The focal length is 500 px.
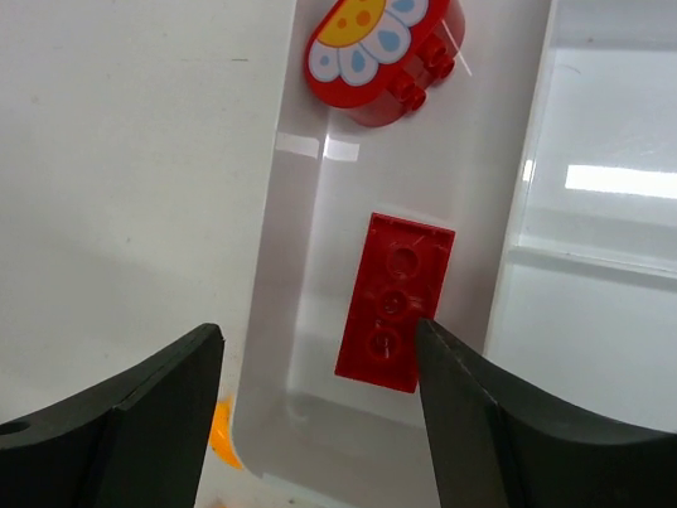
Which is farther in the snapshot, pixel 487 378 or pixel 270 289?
pixel 270 289

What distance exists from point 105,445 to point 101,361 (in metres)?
0.237

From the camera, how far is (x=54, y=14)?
0.302 m

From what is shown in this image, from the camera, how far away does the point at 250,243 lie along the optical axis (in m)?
0.246

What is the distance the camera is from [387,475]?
0.695 feet

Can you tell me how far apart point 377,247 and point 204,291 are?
106 millimetres

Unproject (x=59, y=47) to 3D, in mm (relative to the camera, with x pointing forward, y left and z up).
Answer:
(300, 168, 125)

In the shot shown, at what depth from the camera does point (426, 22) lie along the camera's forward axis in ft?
0.582

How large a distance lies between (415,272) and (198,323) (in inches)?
4.98

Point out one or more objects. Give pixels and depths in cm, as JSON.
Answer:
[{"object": "long sections", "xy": [636, 114], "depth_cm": 17.8}, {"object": "red brick", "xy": [395, 300], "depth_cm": 19.3}]

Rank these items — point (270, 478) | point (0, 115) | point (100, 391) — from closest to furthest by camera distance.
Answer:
point (100, 391), point (270, 478), point (0, 115)

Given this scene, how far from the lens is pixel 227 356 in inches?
9.86

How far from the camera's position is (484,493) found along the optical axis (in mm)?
80

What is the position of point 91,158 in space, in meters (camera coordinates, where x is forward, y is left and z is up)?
(0.289, 0.144, 0.056)

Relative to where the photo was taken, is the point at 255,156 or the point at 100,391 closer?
the point at 100,391

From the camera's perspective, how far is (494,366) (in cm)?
10.3

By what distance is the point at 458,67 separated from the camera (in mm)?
204

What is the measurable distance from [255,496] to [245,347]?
9.7 cm
